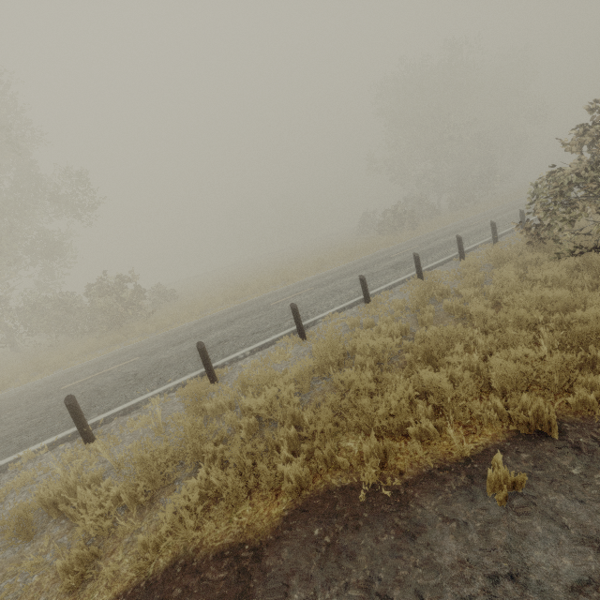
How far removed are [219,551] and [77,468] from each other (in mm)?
3136

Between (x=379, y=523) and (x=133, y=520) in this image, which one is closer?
(x=379, y=523)

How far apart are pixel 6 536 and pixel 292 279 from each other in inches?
640

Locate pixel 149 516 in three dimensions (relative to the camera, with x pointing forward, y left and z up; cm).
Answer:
(385, 193, -277)

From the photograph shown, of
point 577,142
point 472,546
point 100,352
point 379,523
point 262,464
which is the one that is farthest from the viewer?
point 100,352

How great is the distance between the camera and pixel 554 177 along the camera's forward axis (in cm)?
854

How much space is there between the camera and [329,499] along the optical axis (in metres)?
3.52

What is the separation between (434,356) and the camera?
5.18 m

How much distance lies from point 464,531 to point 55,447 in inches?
288

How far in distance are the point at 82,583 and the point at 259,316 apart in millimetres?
8334

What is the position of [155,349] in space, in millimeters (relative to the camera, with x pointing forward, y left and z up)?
(10703, 5168, -1756)

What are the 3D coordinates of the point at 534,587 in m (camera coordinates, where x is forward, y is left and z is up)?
(2.34, -1.83, -2.24)

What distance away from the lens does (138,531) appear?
3699mm

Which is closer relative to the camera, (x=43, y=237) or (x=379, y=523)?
(x=379, y=523)

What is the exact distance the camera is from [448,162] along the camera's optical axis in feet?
106

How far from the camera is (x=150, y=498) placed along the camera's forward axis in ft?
13.4

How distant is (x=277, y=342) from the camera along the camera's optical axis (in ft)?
27.4

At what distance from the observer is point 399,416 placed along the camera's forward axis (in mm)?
4008

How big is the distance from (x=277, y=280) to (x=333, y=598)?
58.2ft

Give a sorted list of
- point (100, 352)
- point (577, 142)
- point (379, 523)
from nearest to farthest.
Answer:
point (379, 523) → point (577, 142) → point (100, 352)

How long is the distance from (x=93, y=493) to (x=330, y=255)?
838 inches

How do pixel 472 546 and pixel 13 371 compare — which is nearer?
pixel 472 546
